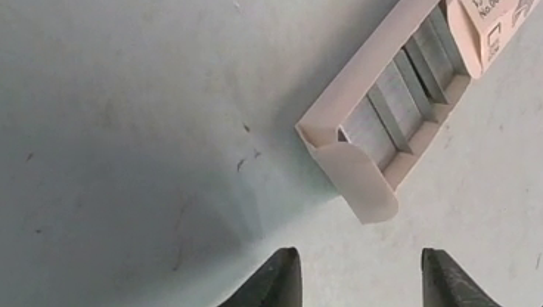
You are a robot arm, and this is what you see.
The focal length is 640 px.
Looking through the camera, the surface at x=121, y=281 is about 134 mm away.
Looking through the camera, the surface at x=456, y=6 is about 164 mm away.
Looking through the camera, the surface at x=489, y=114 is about 214 mm away.
